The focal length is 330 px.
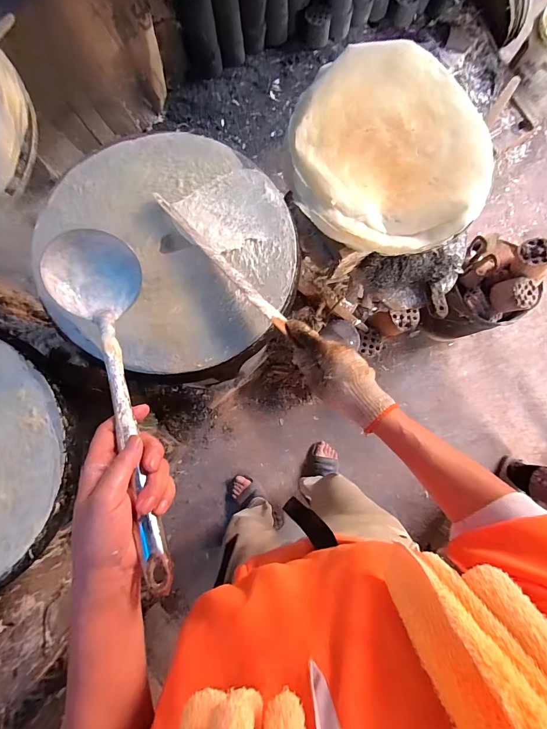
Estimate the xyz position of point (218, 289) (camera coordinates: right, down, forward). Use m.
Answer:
(-0.081, -0.109, 0.485)

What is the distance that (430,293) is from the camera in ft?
2.385

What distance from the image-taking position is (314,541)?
1.396 feet

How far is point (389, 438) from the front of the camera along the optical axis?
0.382 metres

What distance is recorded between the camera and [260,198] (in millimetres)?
514

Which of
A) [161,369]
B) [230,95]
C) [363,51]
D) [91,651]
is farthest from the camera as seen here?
[230,95]

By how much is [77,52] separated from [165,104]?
11.42 inches

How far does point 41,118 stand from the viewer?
1.155 meters

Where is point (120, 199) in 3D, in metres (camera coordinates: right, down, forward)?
(-0.222, -0.239, 0.482)

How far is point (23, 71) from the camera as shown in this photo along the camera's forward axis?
3.435 ft

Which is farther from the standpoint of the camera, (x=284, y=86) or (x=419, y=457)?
(x=284, y=86)

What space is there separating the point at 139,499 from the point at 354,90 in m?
0.727

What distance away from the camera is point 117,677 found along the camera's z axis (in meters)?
0.264

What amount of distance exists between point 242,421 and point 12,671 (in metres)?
0.841

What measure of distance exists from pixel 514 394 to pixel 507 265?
1.929 feet

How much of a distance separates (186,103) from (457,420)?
162.9 centimetres

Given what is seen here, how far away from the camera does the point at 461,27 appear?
1.349 metres

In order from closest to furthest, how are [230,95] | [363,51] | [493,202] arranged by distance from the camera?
[363,51] < [230,95] < [493,202]

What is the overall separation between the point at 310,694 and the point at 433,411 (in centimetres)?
132.6

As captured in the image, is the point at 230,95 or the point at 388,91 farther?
the point at 230,95

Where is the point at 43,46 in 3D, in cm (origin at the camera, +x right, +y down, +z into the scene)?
(-71.9, -99.4, 103.7)

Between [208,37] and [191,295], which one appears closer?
[191,295]

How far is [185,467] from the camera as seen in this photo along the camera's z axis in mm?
1247
